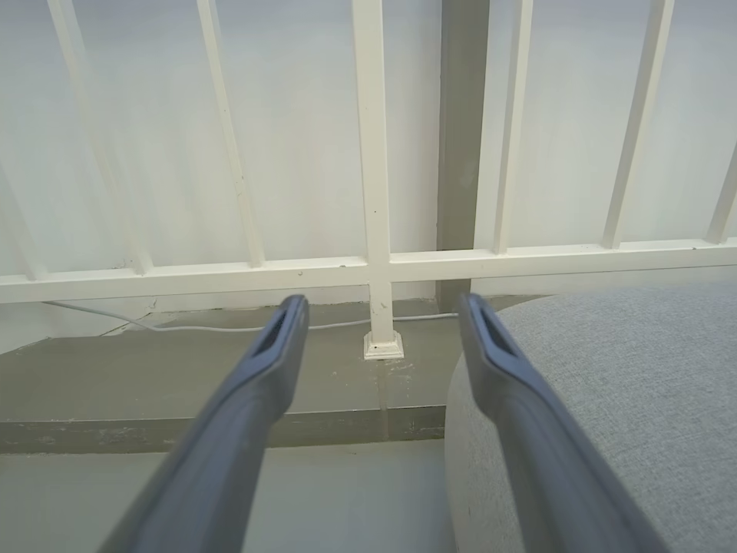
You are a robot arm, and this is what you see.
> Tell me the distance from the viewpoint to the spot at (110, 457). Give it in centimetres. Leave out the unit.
60.8
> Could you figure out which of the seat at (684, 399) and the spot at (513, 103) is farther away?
spot at (513, 103)
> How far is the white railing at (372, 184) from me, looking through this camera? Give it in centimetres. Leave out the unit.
56.6
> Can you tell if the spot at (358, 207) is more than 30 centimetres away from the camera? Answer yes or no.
yes
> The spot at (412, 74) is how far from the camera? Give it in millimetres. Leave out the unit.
731
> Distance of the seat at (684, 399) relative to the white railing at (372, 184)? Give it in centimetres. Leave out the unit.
44.7
